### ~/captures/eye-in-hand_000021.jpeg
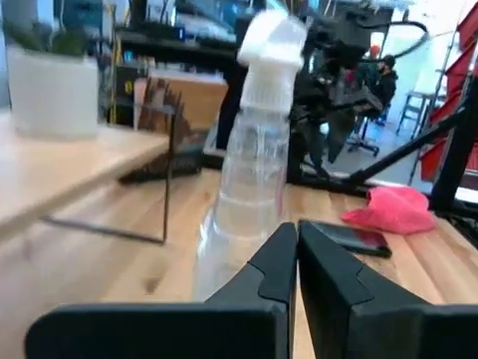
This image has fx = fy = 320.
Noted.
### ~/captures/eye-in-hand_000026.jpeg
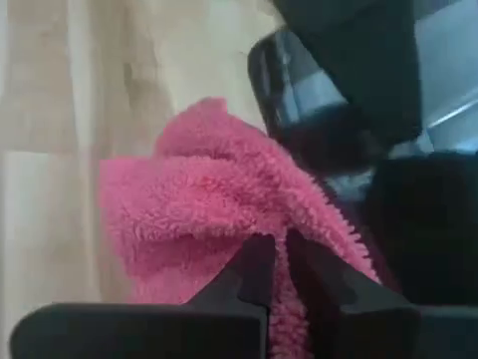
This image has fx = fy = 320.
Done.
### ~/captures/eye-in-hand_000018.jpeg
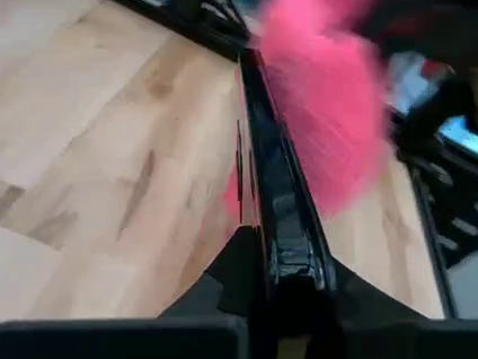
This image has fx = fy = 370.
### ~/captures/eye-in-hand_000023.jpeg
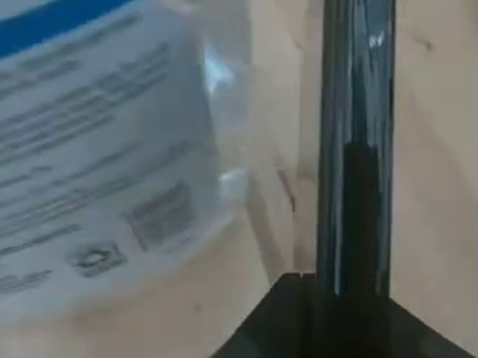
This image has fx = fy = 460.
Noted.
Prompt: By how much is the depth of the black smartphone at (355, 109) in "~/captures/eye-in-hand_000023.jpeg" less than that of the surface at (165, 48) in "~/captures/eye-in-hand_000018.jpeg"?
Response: 40.1 centimetres

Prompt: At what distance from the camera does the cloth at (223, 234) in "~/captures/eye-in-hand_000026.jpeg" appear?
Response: roughly 9.7 centimetres

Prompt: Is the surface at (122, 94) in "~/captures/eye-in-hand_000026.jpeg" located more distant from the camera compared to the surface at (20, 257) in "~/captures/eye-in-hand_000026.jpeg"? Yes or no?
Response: yes

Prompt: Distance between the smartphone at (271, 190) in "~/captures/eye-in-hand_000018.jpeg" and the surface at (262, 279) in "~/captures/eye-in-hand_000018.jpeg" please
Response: roughly 2.1 centimetres

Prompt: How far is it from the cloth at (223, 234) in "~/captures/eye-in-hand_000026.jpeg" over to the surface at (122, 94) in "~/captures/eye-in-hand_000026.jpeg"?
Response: roughly 24.1 centimetres

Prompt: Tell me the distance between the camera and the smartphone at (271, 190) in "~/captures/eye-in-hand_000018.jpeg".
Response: roughly 8.4 centimetres

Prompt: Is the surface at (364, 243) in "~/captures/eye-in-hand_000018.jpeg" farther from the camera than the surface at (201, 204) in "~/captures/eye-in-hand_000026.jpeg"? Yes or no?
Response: yes

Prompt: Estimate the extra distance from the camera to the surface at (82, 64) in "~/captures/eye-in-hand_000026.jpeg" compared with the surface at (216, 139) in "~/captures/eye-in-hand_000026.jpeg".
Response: roughly 17.7 centimetres

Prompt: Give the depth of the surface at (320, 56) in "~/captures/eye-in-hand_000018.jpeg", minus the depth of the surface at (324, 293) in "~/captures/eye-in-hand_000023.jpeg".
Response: 10.7 centimetres

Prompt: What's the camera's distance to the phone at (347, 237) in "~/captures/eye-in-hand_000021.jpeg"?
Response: roughly 52.4 centimetres

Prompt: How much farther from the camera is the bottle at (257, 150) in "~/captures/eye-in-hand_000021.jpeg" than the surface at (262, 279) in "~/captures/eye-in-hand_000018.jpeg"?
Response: 10.8 centimetres

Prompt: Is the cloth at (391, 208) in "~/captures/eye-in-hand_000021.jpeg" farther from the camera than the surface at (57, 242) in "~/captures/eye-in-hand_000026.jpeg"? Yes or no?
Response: yes

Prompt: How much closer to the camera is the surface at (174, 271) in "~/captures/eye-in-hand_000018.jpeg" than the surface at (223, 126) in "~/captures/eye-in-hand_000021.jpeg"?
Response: 86.1 centimetres

